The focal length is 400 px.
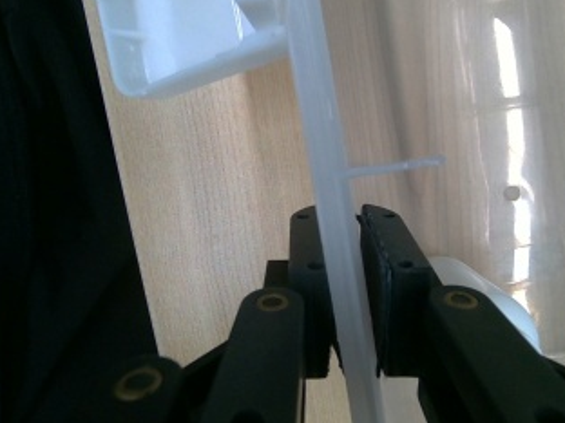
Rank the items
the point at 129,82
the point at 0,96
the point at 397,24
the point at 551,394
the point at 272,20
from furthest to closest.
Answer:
the point at 0,96 > the point at 397,24 > the point at 129,82 > the point at 272,20 > the point at 551,394

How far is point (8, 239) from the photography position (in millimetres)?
202

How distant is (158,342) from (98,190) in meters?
0.099

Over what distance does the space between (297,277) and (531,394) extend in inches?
1.62

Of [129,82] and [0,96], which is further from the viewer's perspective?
[0,96]

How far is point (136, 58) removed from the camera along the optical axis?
0.094 metres

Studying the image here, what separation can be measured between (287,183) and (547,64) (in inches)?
4.39

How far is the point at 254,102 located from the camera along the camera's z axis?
0.158 metres

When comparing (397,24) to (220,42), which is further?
(397,24)

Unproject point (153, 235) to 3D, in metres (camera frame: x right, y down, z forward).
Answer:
(-0.054, 0.010, 0.169)

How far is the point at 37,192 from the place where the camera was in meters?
0.210

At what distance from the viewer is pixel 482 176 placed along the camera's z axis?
0.497ft

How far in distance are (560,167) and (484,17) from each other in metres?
0.066

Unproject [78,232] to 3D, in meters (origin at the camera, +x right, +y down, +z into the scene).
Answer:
(-0.112, 0.011, 0.225)

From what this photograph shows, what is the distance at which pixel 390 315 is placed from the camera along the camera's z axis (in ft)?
0.232

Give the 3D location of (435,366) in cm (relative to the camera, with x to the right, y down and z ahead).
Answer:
(2.6, 2.6, 6.4)

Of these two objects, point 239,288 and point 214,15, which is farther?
point 239,288

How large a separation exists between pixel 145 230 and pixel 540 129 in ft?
0.541

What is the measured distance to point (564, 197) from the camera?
0.149 meters

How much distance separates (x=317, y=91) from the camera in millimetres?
50

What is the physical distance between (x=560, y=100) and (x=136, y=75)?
5.97 inches

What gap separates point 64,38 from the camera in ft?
0.705

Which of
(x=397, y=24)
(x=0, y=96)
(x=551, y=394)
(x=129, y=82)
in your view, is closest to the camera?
(x=551, y=394)
